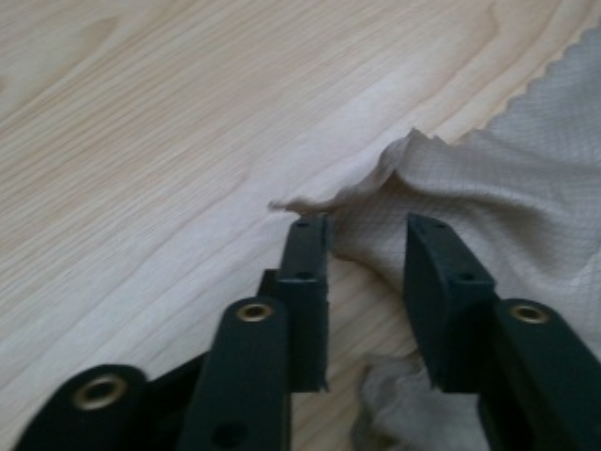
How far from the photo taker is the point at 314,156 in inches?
5.88

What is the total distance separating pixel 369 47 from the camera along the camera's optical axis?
167mm

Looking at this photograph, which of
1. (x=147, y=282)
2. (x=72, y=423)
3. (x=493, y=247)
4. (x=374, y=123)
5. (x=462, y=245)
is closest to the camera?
(x=72, y=423)

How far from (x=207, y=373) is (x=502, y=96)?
15.4cm

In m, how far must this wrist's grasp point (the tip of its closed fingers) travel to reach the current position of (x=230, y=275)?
0.047

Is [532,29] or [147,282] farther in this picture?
[532,29]

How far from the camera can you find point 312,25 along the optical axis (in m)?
0.172

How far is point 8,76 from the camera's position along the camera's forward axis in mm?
164

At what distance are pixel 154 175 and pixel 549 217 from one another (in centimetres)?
12.7

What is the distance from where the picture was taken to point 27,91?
0.162 m

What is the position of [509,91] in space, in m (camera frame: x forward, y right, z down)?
(0.158, 0.084, -0.054)

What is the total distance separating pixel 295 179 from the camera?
14.6 centimetres

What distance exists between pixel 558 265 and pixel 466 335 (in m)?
0.057

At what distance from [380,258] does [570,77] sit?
12.2 centimetres

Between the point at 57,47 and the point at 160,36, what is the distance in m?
0.041

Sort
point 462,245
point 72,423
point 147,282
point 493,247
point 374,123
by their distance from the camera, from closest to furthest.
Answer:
point 72,423 → point 462,245 → point 493,247 → point 147,282 → point 374,123

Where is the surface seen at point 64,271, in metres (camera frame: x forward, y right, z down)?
(0.136, -0.076, 0.015)

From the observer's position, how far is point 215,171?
14.8 centimetres

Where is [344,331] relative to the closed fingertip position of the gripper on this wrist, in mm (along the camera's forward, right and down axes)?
(15, -4, 27)

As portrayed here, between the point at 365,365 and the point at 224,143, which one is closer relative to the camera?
the point at 365,365

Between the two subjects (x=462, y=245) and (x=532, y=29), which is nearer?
(x=462, y=245)

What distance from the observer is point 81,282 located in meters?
0.134

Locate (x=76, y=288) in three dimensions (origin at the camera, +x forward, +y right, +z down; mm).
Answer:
(134, -71, 20)

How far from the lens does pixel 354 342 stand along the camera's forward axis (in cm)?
12.5

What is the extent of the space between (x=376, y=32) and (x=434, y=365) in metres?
0.144

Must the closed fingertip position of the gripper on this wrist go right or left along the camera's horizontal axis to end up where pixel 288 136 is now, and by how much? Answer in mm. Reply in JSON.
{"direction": "left", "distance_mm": 22}

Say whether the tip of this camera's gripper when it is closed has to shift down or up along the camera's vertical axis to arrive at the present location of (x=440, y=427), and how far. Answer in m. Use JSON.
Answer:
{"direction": "down", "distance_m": 0.042}
